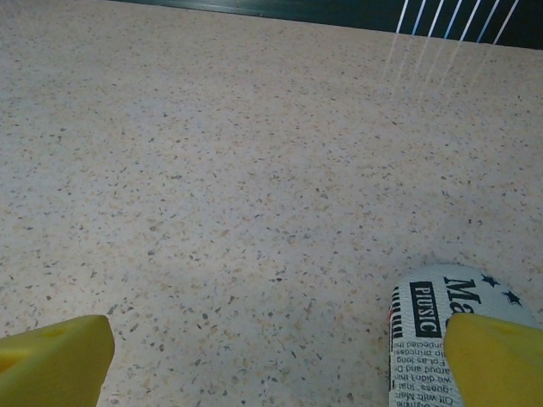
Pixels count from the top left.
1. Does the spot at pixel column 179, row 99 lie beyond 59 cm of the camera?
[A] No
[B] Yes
A
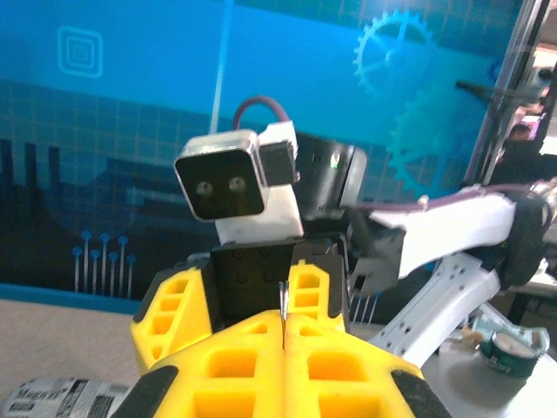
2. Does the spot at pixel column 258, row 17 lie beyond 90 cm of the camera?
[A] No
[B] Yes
A
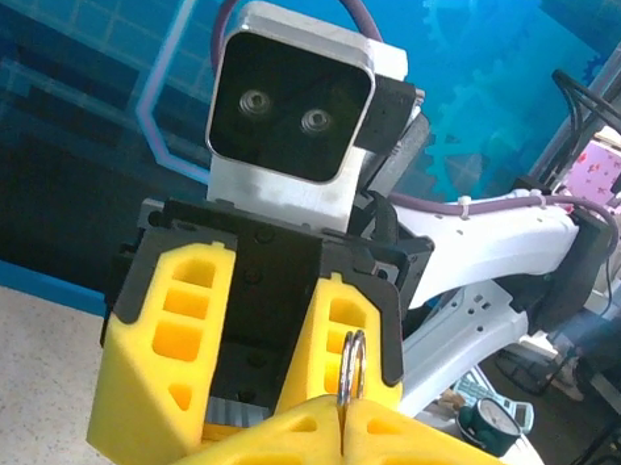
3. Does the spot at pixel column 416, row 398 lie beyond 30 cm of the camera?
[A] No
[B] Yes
B
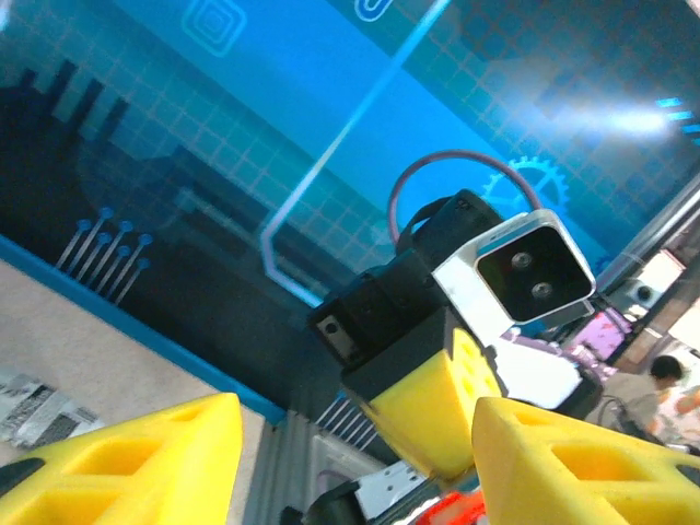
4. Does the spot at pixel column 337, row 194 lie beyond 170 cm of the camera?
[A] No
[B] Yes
A
